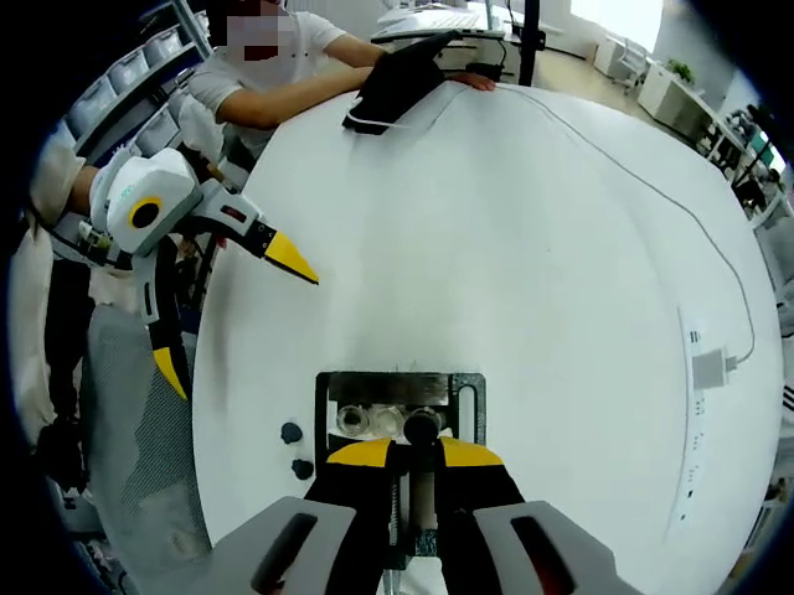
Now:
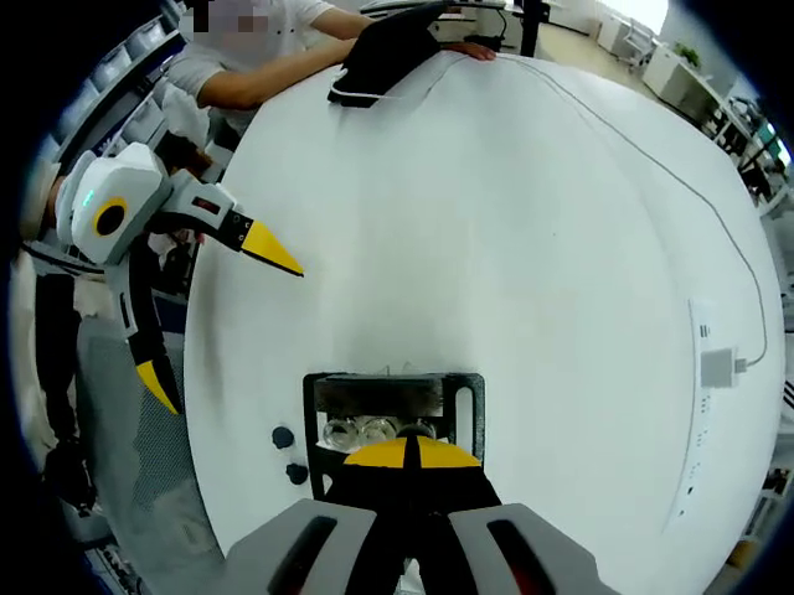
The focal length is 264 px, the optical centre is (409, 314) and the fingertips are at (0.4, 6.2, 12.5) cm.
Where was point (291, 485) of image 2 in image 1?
[295, 480]
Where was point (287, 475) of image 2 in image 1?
[292, 470]
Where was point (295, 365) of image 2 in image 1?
[306, 365]
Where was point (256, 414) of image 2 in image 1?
[265, 411]
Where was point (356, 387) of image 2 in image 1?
[369, 377]
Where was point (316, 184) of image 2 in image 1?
[332, 201]
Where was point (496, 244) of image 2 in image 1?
[493, 258]
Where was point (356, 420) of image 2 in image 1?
[368, 408]
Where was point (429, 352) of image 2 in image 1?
[434, 354]
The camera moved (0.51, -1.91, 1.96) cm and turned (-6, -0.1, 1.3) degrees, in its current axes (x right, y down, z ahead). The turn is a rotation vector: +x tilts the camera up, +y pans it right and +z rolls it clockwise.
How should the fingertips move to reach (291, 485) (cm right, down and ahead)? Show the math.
Match in image 1: (295, 480)
Lens distortion: too large to triangulate
Estimated depth ~ 18.1 cm
Right of the camera ~ -10.5 cm
Down from the camera ~ 15.2 cm
From the fingertips = (right, down, depth) - fingertips = (-10.5, 15.2, 18.1) - (0.4, 6.2, 12.5) = (-10.9, 9.0, 5.6) cm
Between the fingers? no
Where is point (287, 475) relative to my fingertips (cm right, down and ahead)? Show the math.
Match in image 1: (292, 470)
Lens distortion: too large to triangulate
Estimated depth ~ 18.3 cm
Right of the camera ~ -10.8 cm
Down from the camera ~ 14.2 cm
From the fingertips = (right, down, depth) - fingertips = (-10.8, 14.2, 18.3) - (0.4, 6.2, 12.5) = (-11.2, 8.0, 5.8) cm
Between the fingers? no
